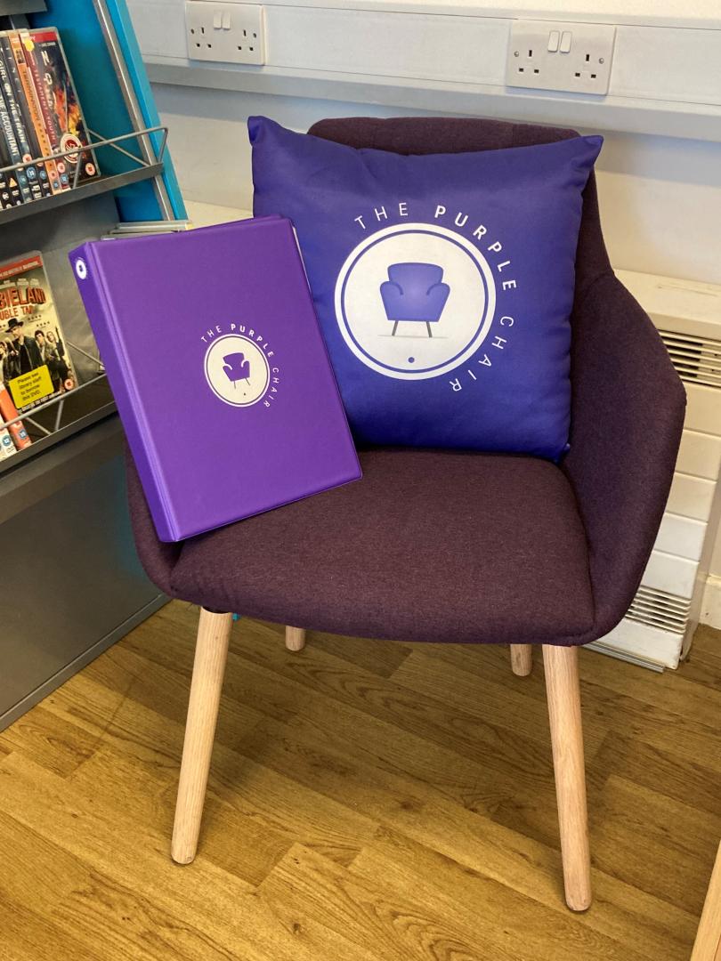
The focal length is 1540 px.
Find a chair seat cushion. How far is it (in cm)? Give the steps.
Location: (409, 553)
Edges: (173, 568), (586, 545)
Apparent size = sqrt((586 - 173)**2 + (568 - 545)**2) = 414 px
Physical size ~ 43.1 cm
Distance from the camera = focal length * physical size / apparent size = 1540 * 43.1 / 414 = 160.3 cm
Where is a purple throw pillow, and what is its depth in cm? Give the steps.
Location: (439, 281)
Edges: (263, 117), (565, 446)
Apparent size = sqrt((565 - 263)**2 + (446 - 117)**2) = 447 px
Physical size ~ 50.2 cm
Distance from the camera = focal length * physical size / apparent size = 1540 * 50.2 / 447 = 172.9 cm
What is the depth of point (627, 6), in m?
1.859
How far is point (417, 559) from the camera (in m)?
1.598
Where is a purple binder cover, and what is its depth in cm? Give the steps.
Location: (216, 370)
Edges: (165, 235), (268, 508)
Apparent size = sqrt((268 - 165)**2 + (508 - 235)**2) = 292 px
Physical size ~ 31.9 cm
Distance from the camera = focal length * physical size / apparent size = 1540 * 31.9 / 292 = 168.2 cm
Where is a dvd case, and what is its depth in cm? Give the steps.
Location: (33, 111)
Edges: (10, 31), (54, 192)
Apparent size = sqrt((54 - 10)**2 + (192 - 31)**2) = 167 px
Physical size ~ 19.7 cm
Distance from the camera = focal length * physical size / apparent size = 1540 * 19.7 / 167 = 181.7 cm
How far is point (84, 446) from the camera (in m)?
1.935
